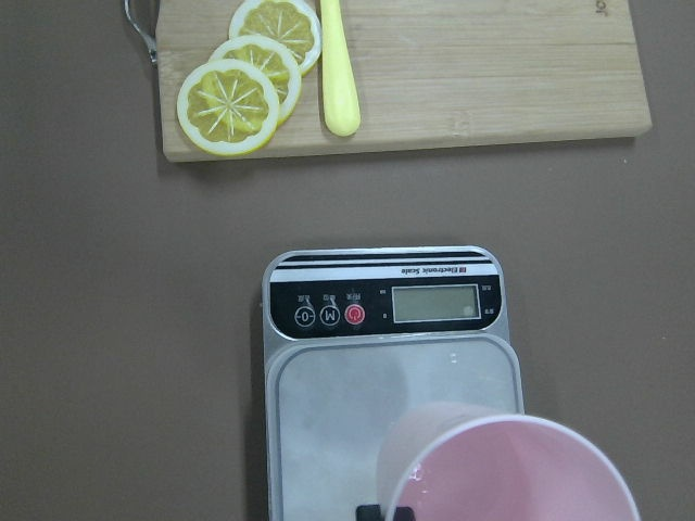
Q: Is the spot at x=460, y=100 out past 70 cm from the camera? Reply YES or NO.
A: NO
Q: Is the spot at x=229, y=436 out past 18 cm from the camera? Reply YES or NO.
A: YES
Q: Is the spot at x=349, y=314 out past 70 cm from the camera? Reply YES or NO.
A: NO
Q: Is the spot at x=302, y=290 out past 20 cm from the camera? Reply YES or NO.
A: YES
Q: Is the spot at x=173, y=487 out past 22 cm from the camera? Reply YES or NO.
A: YES
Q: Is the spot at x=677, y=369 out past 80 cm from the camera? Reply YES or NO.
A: NO
